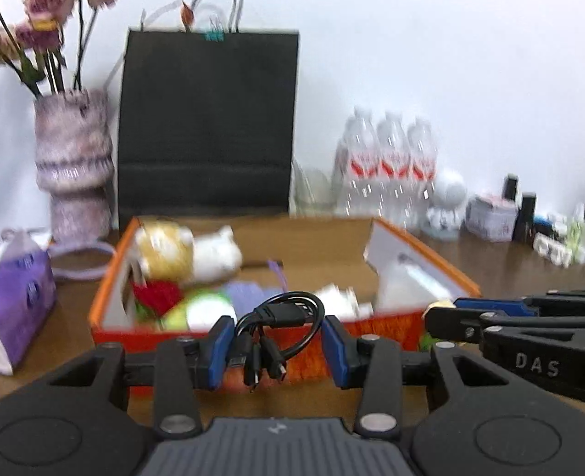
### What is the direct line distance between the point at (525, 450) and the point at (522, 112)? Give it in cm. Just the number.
87.0

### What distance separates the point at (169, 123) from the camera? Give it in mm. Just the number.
434

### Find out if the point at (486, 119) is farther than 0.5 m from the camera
yes

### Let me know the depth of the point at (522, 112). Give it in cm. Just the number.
65.5

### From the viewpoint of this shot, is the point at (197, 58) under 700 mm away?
yes

